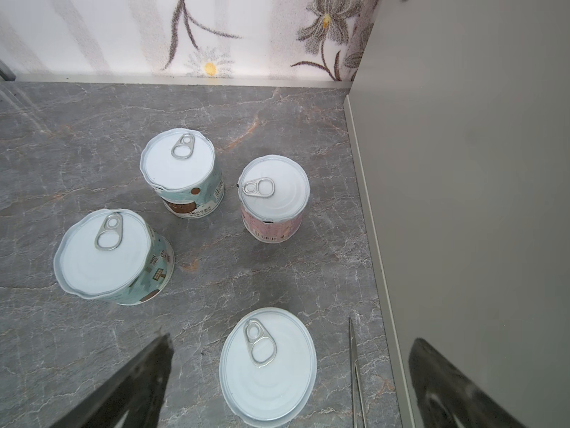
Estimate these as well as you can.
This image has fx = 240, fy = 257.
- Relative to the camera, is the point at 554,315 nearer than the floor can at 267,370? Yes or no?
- Yes.
